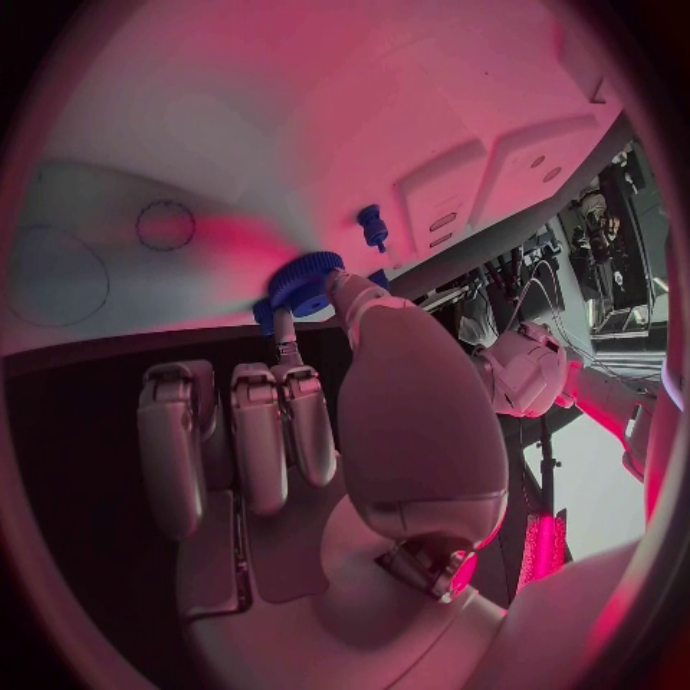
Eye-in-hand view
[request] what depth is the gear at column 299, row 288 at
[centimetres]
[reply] Roughly 13.1 centimetres from the viewpoint.
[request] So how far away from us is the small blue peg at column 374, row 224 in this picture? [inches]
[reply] 3.9 inches.
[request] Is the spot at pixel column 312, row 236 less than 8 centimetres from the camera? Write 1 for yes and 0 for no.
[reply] 0
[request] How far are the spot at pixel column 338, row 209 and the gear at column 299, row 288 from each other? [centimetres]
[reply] Around 5.4 centimetres.
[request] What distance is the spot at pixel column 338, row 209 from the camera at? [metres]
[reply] I'd estimate 0.091 metres.
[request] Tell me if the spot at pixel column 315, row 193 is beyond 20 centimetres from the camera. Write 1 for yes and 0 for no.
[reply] 0
